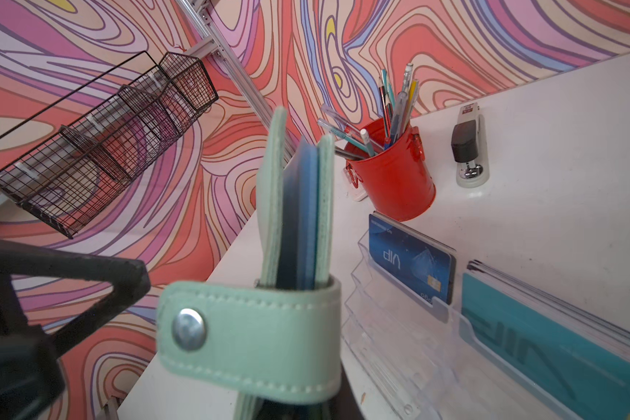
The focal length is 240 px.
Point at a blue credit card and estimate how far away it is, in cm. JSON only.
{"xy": [417, 260], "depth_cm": 19.3}
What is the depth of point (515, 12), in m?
0.383
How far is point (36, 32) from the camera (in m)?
0.449
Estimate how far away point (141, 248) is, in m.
0.548
